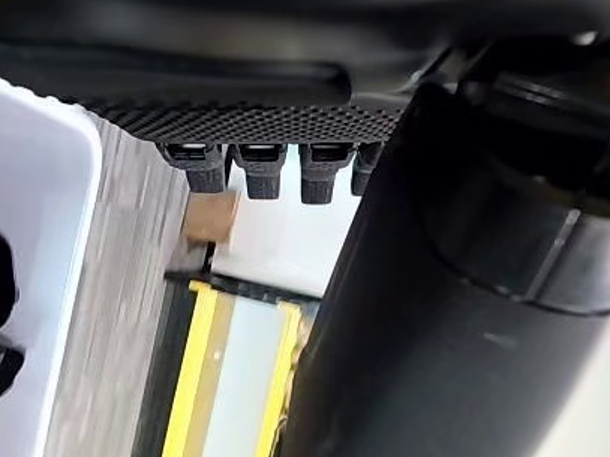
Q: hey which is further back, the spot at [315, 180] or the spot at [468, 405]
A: spot at [315, 180]
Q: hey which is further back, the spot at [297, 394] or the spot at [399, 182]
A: spot at [297, 394]
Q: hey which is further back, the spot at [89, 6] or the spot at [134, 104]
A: spot at [134, 104]
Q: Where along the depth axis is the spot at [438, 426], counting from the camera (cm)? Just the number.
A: 7
